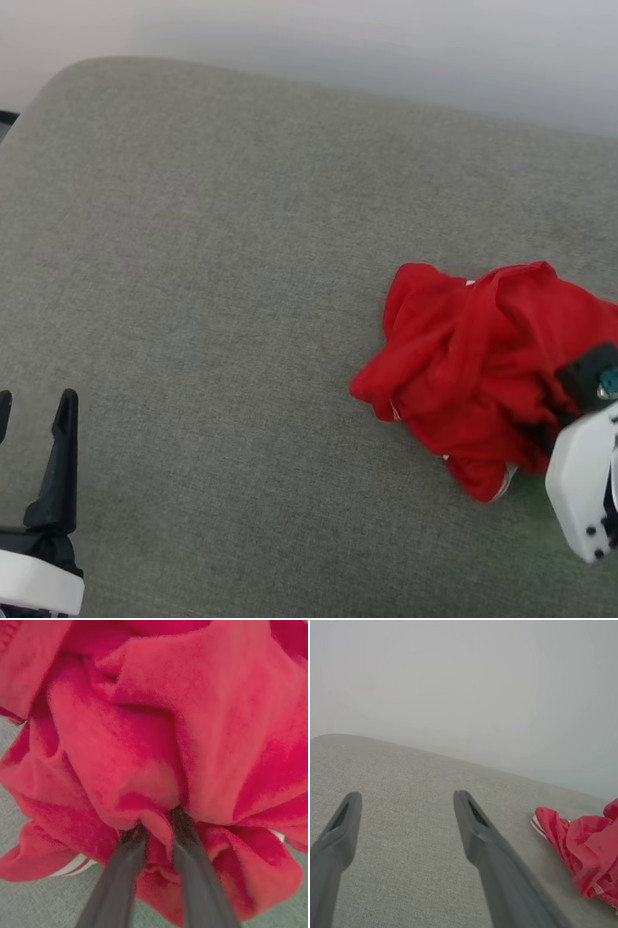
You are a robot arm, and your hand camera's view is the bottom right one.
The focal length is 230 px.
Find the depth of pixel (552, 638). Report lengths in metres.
~0.565 metres.
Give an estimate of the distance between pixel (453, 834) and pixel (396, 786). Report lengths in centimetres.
~11.7 centimetres.
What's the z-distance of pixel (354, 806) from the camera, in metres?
~0.087 metres.
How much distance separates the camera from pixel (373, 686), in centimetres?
~57.9 centimetres.
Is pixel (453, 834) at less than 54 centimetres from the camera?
Yes.
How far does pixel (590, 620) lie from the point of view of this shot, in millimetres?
~556 millimetres.
